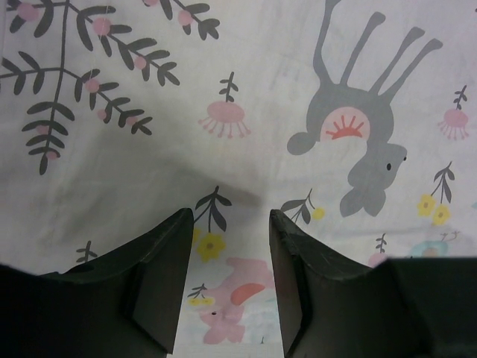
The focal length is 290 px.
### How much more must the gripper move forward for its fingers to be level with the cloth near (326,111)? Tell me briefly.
0.037 m forward.

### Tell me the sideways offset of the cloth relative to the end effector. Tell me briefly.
That's 0.049 m right.

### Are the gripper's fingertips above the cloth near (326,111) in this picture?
No.

